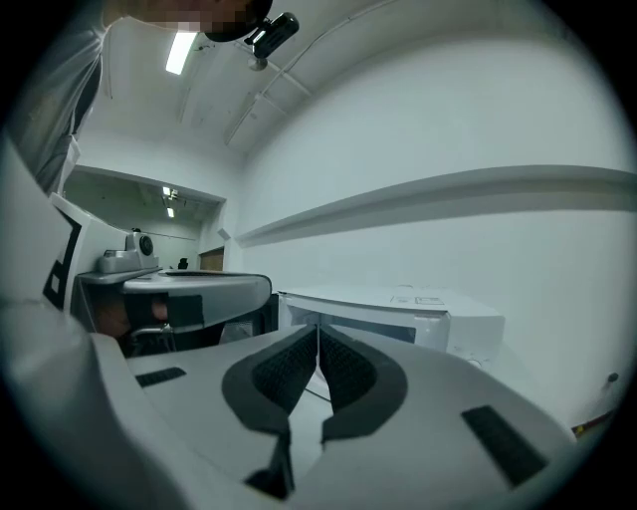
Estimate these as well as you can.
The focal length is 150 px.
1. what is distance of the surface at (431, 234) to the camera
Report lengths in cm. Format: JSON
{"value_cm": 61.0}
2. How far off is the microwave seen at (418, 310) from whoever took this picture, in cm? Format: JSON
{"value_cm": 18.0}
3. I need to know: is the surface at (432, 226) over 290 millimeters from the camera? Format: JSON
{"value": true}
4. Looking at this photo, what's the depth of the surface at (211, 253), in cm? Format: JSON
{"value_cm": 363.0}
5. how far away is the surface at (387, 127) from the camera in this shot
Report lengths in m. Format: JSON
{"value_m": 0.646}
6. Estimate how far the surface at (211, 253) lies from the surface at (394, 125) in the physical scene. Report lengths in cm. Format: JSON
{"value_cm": 457.5}
